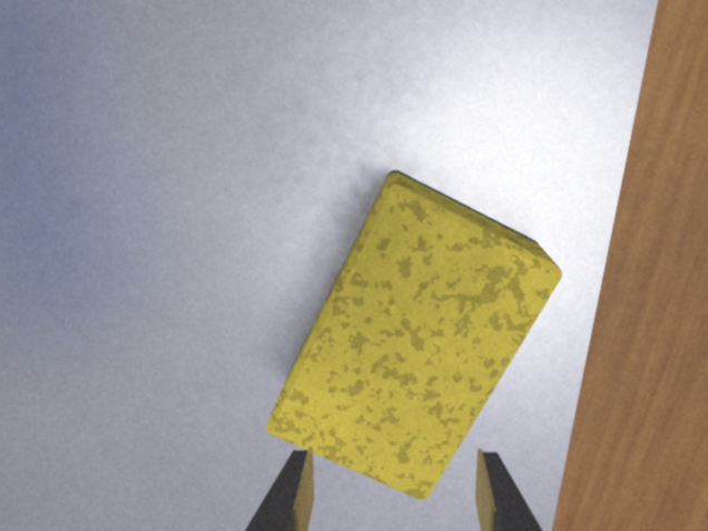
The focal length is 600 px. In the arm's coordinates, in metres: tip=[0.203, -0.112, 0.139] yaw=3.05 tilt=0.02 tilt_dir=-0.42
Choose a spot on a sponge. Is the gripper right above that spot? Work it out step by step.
Sponge: at (413, 336)
Going straight down, the gripper lands at: (399, 355)
Error right in the image ≈ 0.003 m
Error up in the image ≈ 0.006 m
Image right, in the arm's axes = (cos(yaw), sin(yaw)) = (cos(3.05), sin(3.05)) = (-0.996, 0.091)
Image up, in the arm's axes = (-sin(yaw), cos(yaw)) = (-0.091, -0.996)
Move = error right * image right + error up * image up = 0.003 * (-0.996, 0.091) + 0.006 * (-0.091, -0.996) = (-0.004, -0.006) m
New position = tip + move = (0.203, -0.112) + (-0.004, -0.006) = (0.199, -0.118) m
Length of the move = sqrt((-0.004)^2 + (-0.006)^2) = 0.007 m
Lined up (within 0.02 m)? 0.007 < 0.02, so yes
